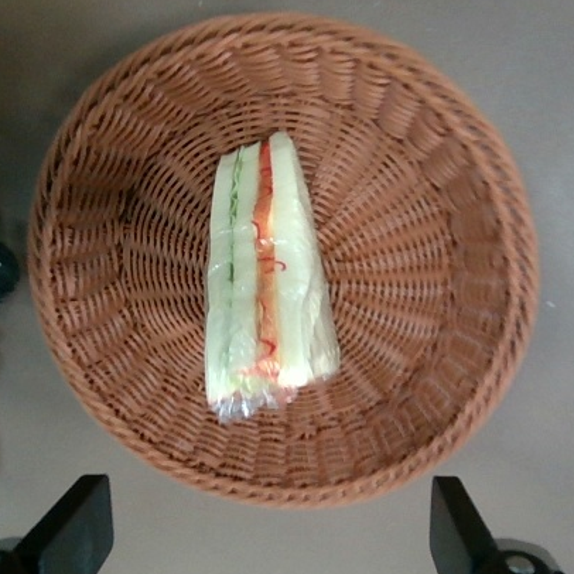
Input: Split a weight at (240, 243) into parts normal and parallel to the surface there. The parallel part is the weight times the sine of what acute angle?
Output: ~48°
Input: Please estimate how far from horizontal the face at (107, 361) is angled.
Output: ~57°
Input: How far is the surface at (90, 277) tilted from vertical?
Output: ~31°
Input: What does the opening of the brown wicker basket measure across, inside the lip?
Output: ~27.2 cm
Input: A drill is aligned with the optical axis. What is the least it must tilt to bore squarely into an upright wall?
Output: ~71°
